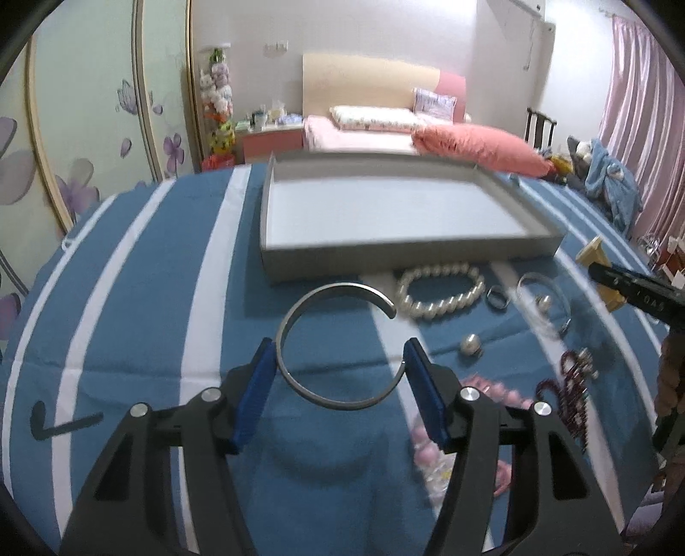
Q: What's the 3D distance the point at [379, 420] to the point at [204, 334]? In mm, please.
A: About 126 mm
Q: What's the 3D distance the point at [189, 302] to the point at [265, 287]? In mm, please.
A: About 62 mm
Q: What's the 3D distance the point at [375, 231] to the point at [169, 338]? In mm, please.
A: About 203 mm
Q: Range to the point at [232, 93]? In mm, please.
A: About 1563 mm
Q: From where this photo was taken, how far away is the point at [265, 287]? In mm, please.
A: About 194 mm
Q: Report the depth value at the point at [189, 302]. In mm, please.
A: About 178 mm
